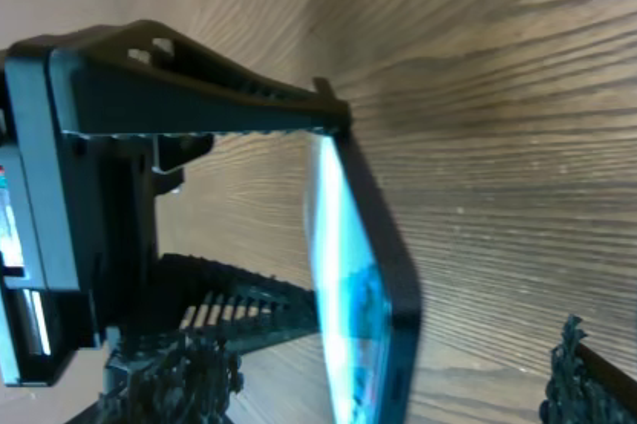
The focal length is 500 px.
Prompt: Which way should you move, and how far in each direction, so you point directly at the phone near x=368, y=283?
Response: Getting the TCP in line with the phone near x=368, y=283 takes 0.2 inches to the left and 0.4 inches up.

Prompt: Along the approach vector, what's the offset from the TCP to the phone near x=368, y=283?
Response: In the gripper's forward direction, the gap from the tips to the phone near x=368, y=283 measures 0.5 inches.

